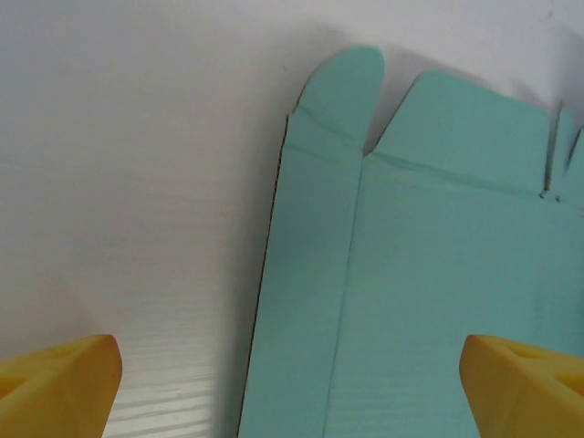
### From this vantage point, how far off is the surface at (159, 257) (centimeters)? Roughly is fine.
11 cm.

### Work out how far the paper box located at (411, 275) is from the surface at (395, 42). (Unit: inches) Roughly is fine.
4 in.

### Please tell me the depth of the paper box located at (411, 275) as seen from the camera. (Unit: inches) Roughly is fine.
6 in.

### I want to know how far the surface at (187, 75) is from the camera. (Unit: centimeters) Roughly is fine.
11 cm.

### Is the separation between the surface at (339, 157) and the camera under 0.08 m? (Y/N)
N.

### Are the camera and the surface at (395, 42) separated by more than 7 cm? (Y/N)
Y.

